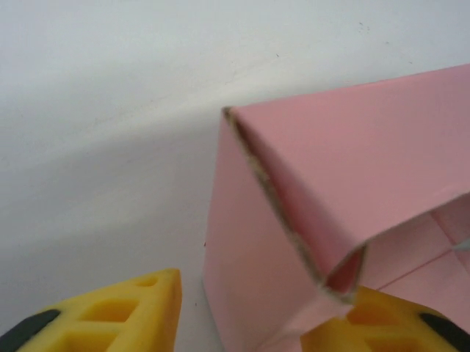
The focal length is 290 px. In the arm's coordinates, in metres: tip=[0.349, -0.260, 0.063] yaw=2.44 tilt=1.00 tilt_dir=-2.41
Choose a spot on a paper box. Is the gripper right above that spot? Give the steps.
Paper box: at (352, 154)
Spot straight below the gripper: (238, 282)
Error right in the picture ≈ 0.012 m
Error up in the picture ≈ 0.015 m
Picture right, in the arm's axes = (cos(yaw), sin(yaw)) = (cos(2.44), sin(2.44)) = (-0.764, 0.645)
Picture up, in the arm's axes = (-sin(yaw), cos(yaw)) = (-0.645, -0.764)
Move = error right × picture right + error up × picture up = 0.012 × (-0.764, 0.645) + 0.015 × (-0.645, -0.764) = (-0.019, -0.004) m
Goal = tip + move = (0.349, -0.260) + (-0.019, -0.004) = (0.330, -0.264) m
Length of the move = √((-0.019)² + (-0.004)²) = 0.019 m
Lined up (within 0.02 m)? 0.019 < 0.02, so yes
